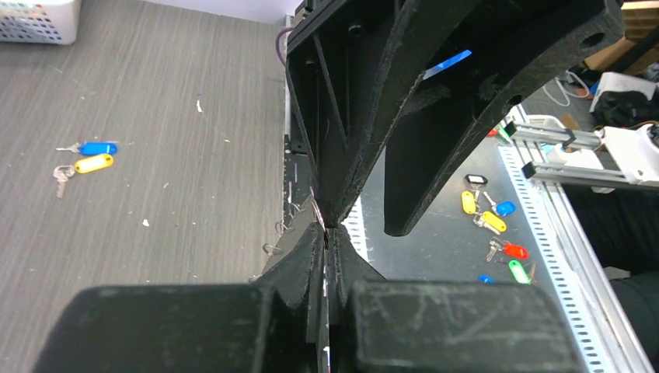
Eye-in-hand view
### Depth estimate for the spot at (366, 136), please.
0.121 metres

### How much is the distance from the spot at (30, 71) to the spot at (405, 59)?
0.693 metres

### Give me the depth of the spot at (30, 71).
0.545 metres

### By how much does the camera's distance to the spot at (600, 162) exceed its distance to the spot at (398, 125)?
0.621 metres

